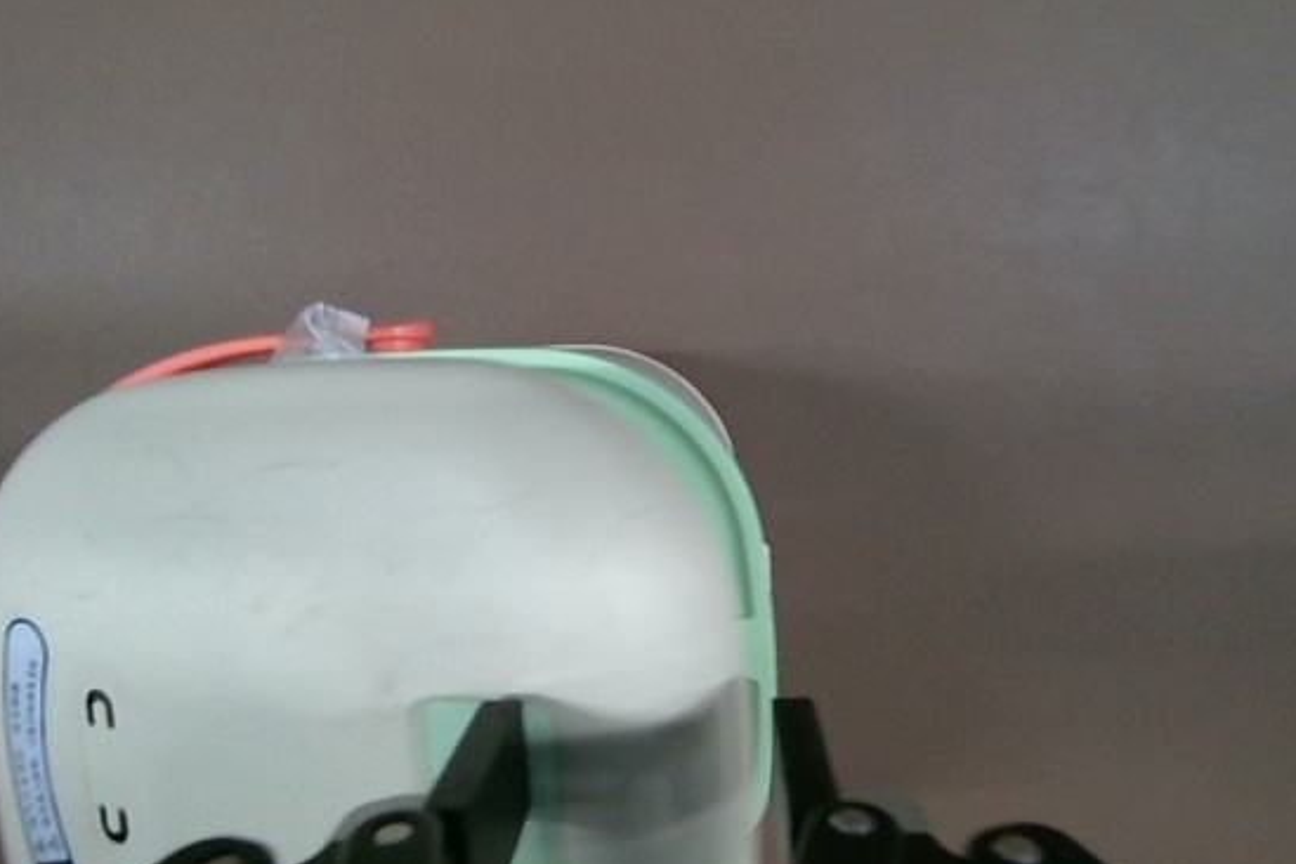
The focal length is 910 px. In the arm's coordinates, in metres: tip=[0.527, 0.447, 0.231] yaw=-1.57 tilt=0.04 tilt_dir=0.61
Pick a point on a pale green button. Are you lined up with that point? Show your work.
Pale green button: at (539, 860)
Where the gripper would land: (654, 720)
Error right in the picture ≈ -0.019 m
Error up in the picture ≈ -0.021 m
Picture right, in the arm's axes = (cos(yaw), sin(yaw)) = (cos(-1.57), sin(-1.57)) = (0.001, -1.000)
Picture up, in the arm's axes = (-sin(yaw), cos(yaw)) = (1.000, 0.001)
Move = error right × picture right + error up × picture up = -0.019 × (0.001, -1.000) + (-0.021) × (1.000, 0.001) = (-0.021, 0.019) m
Target = tip + move = (0.527, 0.447) + (-0.021, 0.019) = (0.506, 0.466) m
Length of the move = √((-0.021)² + 0.019²) = 0.028 m
Lined up (within 0.02 m)? 0.028 ≥ 0.02, so no
